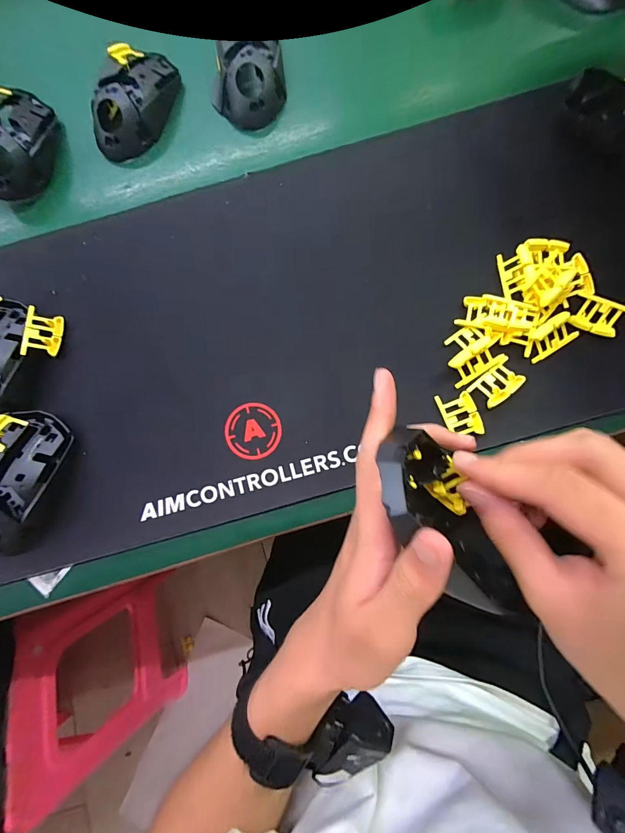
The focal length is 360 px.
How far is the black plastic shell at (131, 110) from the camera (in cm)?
35.0
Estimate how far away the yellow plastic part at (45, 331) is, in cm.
31.3
